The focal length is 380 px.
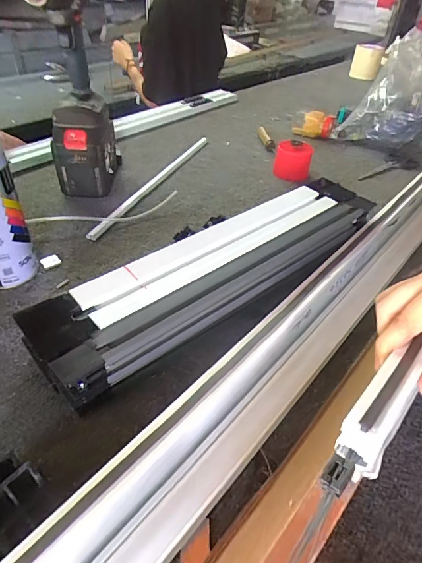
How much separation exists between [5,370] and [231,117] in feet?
2.429

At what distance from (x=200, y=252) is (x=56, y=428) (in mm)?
208

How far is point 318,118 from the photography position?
2.680ft

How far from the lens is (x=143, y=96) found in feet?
3.542

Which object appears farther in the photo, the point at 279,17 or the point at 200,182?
the point at 279,17

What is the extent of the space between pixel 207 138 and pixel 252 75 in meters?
1.105

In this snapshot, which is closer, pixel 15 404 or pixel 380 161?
pixel 15 404

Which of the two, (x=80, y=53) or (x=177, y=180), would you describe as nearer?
(x=80, y=53)

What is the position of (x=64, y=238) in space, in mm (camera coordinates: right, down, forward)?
(-197, -57, 505)

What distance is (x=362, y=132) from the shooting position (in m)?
0.816

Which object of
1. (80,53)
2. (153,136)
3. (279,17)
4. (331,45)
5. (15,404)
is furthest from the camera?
(331,45)

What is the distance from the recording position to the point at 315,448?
290 millimetres

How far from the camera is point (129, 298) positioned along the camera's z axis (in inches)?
13.47

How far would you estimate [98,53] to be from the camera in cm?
138.1

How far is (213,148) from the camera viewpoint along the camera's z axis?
0.753 meters

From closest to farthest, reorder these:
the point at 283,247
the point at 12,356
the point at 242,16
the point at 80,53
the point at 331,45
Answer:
the point at 12,356, the point at 283,247, the point at 80,53, the point at 242,16, the point at 331,45

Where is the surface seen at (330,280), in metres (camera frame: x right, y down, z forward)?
(0.134, -0.001, 0.423)

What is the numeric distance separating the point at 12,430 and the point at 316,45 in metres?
2.325

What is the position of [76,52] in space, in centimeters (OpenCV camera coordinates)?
(-17.2, -29.4, 48.3)

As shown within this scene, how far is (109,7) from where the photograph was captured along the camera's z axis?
1.275 m

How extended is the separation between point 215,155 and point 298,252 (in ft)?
1.233

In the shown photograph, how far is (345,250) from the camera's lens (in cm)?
45.3

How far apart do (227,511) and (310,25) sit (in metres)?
2.362
